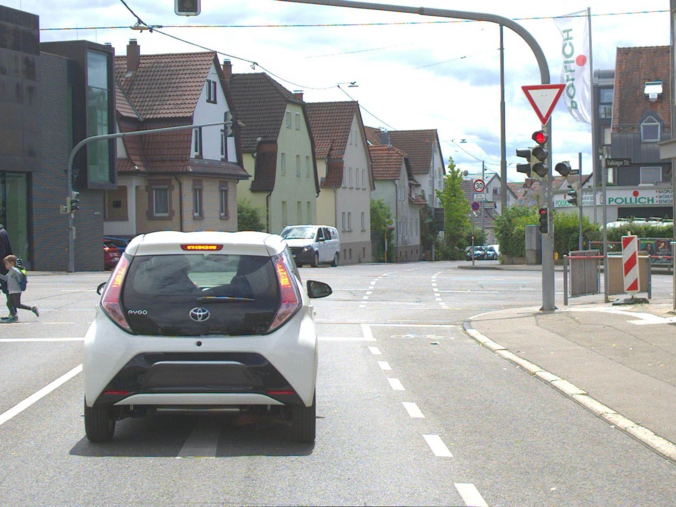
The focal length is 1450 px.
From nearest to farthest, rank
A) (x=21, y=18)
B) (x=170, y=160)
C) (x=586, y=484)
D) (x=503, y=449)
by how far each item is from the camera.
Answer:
(x=586, y=484), (x=503, y=449), (x=21, y=18), (x=170, y=160)

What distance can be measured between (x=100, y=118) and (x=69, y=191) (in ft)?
11.8

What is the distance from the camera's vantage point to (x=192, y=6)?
24961mm

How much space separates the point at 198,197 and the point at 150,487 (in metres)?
63.8

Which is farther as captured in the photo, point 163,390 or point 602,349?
point 602,349

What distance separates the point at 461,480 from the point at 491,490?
0.30m

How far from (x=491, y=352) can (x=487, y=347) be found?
0.69 metres

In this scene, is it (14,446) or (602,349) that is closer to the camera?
(14,446)

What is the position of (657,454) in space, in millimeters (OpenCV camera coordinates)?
(2216, 1389, 10047)

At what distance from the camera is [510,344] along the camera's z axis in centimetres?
1918

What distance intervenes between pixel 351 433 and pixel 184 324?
1.91 metres

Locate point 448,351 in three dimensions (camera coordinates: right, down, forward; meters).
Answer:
(1.41, 1.24, 18.46)

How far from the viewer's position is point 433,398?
1322 cm

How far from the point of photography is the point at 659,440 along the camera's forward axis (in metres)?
10.6

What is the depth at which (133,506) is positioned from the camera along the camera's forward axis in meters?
7.88

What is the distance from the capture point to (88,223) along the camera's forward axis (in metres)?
61.1

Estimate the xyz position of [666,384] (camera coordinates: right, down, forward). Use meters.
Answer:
(3.19, 1.26, 14.06)

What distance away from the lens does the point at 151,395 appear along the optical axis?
947 centimetres

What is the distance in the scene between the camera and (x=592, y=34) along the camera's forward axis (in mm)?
63809

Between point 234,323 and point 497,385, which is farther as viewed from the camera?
point 497,385

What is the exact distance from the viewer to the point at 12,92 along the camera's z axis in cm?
5386

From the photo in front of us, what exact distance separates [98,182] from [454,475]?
176 feet

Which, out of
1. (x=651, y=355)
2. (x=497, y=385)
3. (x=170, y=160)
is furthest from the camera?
(x=170, y=160)
